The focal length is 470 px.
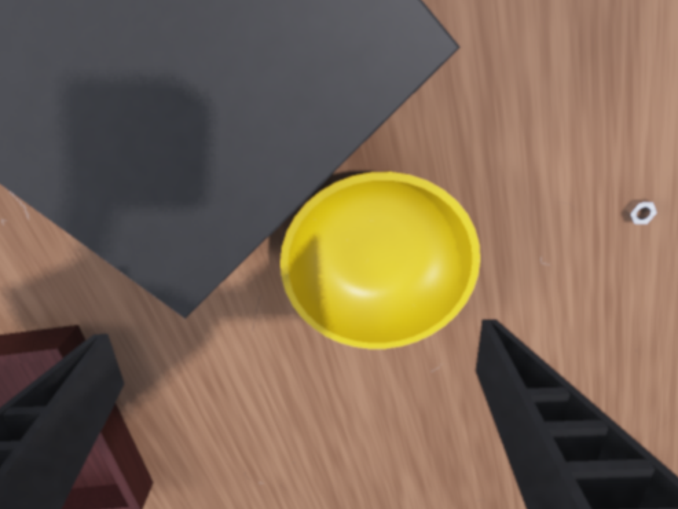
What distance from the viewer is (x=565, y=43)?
0.598ft

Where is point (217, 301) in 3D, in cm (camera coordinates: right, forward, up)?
(-6.0, 23.4, -2.4)

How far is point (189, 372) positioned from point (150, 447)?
0.215 feet

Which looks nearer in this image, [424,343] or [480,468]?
[424,343]

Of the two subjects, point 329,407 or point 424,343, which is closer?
point 424,343

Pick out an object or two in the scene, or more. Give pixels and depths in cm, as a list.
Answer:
- nut [645,215]: 21.0 cm
- bowl [380,260]: 21.9 cm

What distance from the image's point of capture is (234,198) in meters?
0.150

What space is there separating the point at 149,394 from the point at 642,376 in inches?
10.63

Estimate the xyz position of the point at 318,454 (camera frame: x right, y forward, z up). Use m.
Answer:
(-0.012, 0.282, -0.120)

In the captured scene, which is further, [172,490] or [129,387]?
[172,490]

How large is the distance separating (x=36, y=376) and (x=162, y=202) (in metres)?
0.168

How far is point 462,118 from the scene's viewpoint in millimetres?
195

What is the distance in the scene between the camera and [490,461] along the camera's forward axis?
28.4 centimetres

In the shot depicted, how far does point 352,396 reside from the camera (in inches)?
10.30

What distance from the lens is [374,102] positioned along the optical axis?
0.448 ft

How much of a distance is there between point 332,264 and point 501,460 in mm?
169

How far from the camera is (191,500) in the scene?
30.0 centimetres

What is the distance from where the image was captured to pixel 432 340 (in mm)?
245
